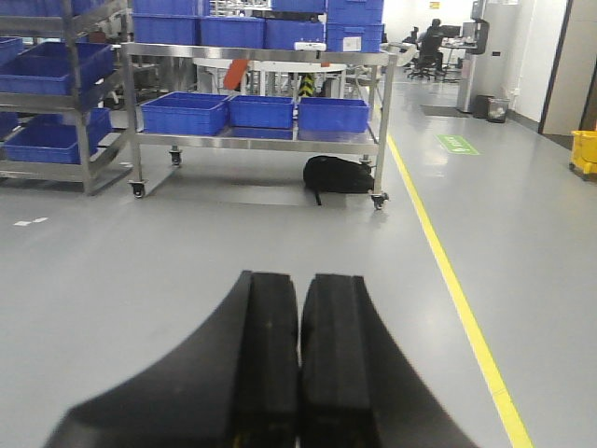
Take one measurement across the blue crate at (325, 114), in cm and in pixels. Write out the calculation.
Real span ≈ 43.7 cm
Endpoints: (298, 113), (368, 116)
Apparent span = √((368 - 298)² + (116 - 113)²) = 70 px
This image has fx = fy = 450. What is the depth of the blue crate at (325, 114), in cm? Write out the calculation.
Distance from the camera = focal length × real span / apparent span = 450 × 43.7 / 70 = 280.9 cm
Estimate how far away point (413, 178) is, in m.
3.27
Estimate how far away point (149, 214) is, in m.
2.52
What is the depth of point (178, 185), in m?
2.96
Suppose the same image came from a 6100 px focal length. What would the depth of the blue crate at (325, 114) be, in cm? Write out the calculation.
Distance from the camera = focal length × real span / apparent span = 6100 × 43.7 / 70 = 3808.1 cm
